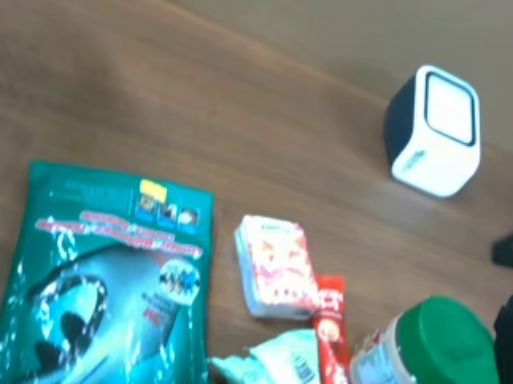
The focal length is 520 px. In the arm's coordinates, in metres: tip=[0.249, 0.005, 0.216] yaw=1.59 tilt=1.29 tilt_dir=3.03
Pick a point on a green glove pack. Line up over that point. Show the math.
Green glove pack: at (97, 351)
Where the gripper would land: below the picture
Gap right in the picture ≈ 0.015 m
Gap up in the picture ≈ 0.086 m
Picture right, in the arm's axes = (cos(yaw), sin(yaw)) = (cos(1.59), sin(1.59)) = (-0.019, 1.000)
Picture up, in the arm's axes = (-sin(yaw), cos(yaw)) = (-1.000, -0.019)
Move = gap right * picture right + gap up * picture up = 0.015 * (-0.019, 1.000) + 0.086 * (-1.000, -0.019) = (-0.086, 0.013) m
Target = tip + move = (0.249, 0.005) + (-0.086, 0.013) = (0.163, 0.018) m
Length of the move = sqrt((-0.086)^2 + 0.013^2) = 0.087 m
Lined up already (within 0.02 m)? 0.087 >= 0.02, so no
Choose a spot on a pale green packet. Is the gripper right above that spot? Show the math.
Pale green packet: at (270, 376)
Where the gripper would land: below the picture
Gap right in the picture ≈ 0.119 m
Gap up in the picture ≈ 0.083 m
Picture right, in the arm's axes = (cos(yaw), sin(yaw)) = (cos(1.59), sin(1.59)) = (-0.019, 1.000)
Picture up, in the arm's axes = (-sin(yaw), cos(yaw)) = (-1.000, -0.019)
Move = gap right * picture right + gap up * picture up = 0.119 * (-0.019, 1.000) + 0.083 * (-1.000, -0.019) = (-0.085, 0.117) m
Target = tip + move = (0.249, 0.005) + (-0.085, 0.117) = (0.164, 0.122) m
Length of the move = sqrt((-0.085)^2 + 0.117^2) = 0.145 m
Lined up (within 0.02 m)? 0.145 >= 0.02, so no
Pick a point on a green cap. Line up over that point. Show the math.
Green cap: at (443, 337)
Where the gripper would land: below the picture
Gap right in the picture ≈ 0.218 m
Gap up in the picture ≈ 0.105 m
Picture right, in the arm's axes = (cos(yaw), sin(yaw)) = (cos(1.59), sin(1.59)) = (-0.019, 1.000)
Picture up, in the arm's axes = (-sin(yaw), cos(yaw)) = (-1.000, -0.019)
Move = gap right * picture right + gap up * picture up = 0.218 * (-0.019, 1.000) + 0.105 * (-1.000, -0.019) = (-0.109, 0.216) m
Target = tip + move = (0.249, 0.005) + (-0.109, 0.216) = (0.140, 0.221) m
Length of the move = sqrt((-0.109)^2 + 0.216^2) = 0.242 m
Lined up already (within 0.02 m)? 0.242 >= 0.02, so no
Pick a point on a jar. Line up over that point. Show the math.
Jar: at (423, 364)
Where the gripper would land: below the picture
Gap right in the picture ≈ 0.203 m
Gap up in the picture ≈ 0.088 m
Picture right, in the arm's axes = (cos(yaw), sin(yaw)) = (cos(1.59), sin(1.59)) = (-0.019, 1.000)
Picture up, in the arm's axes = (-sin(yaw), cos(yaw)) = (-1.000, -0.019)
Move = gap right * picture right + gap up * picture up = 0.203 * (-0.019, 1.000) + 0.088 * (-1.000, -0.019) = (-0.092, 0.201) m
Target = tip + move = (0.249, 0.005) + (-0.092, 0.201) = (0.157, 0.206) m
Length of the move = sqrt((-0.092)^2 + 0.201^2) = 0.221 m
Lined up already (within 0.02 m)? 0.221 >= 0.02, so no
